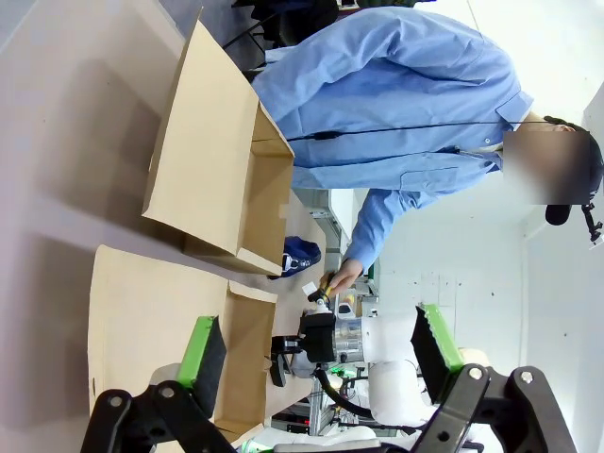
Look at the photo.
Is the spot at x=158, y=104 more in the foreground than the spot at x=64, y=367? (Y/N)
N
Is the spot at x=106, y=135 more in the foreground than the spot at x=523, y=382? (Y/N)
N
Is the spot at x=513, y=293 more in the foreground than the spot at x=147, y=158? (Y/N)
N
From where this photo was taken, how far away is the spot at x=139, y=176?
37.8 cm
